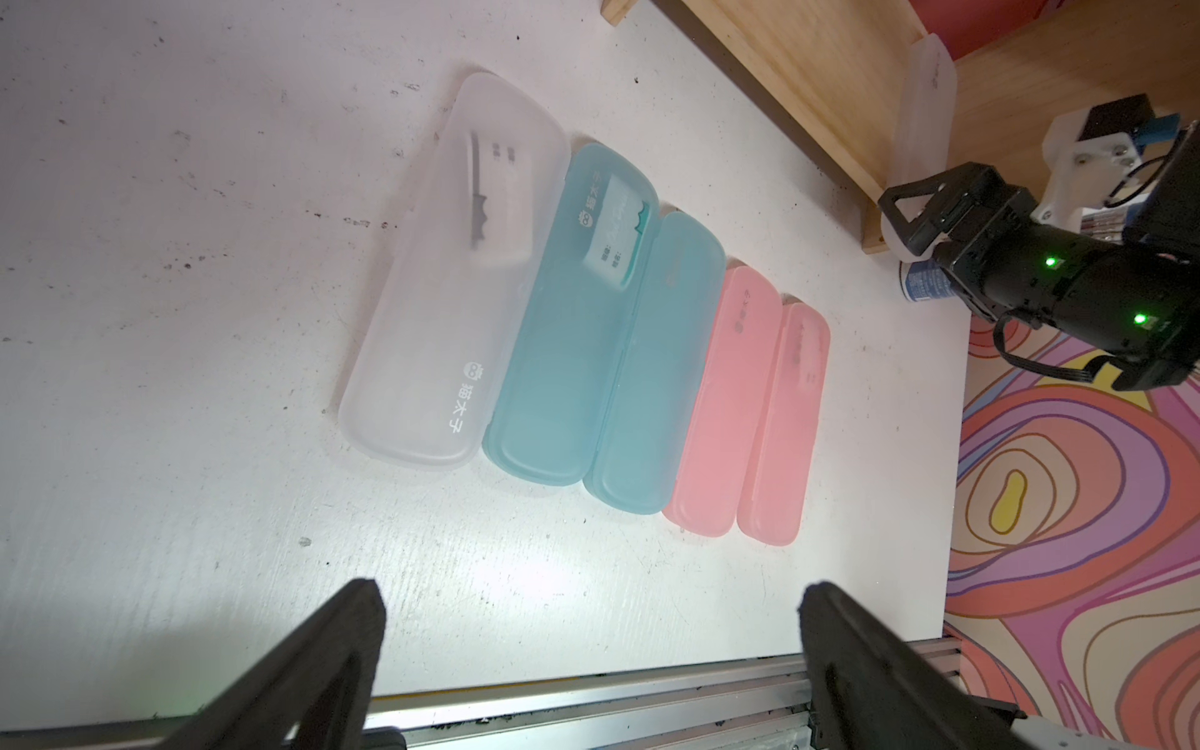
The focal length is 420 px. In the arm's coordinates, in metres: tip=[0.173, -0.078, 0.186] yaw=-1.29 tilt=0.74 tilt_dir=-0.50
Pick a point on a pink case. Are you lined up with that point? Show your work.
Pink case: pixel (719, 446)
Going straight down, the gripper lands at: (444, 475)
Gap right in the picture ~ 0.228 m
Gap up in the picture ~ -0.003 m
Picture right, in the arm's axes = (cos(yaw), sin(yaw)) = (cos(-1.29), sin(-1.29)) = (0.277, -0.961)
Picture up, in the arm's axes = (-sin(yaw), cos(yaw)) = (0.961, 0.277)
Move = gap right * picture right + gap up * picture up = 0.228 * (0.277, -0.961) + (-0.003) * (0.961, 0.277) = (0.060, -0.220) m
Goal = tip + move = (0.173, -0.078) + (0.060, -0.220) = (0.233, -0.298) m
Distance to move = sqrt(0.060**2 + (-0.220)**2) = 0.228 m
Lined up (within 0.02 m)? 0.228 >= 0.02, so no
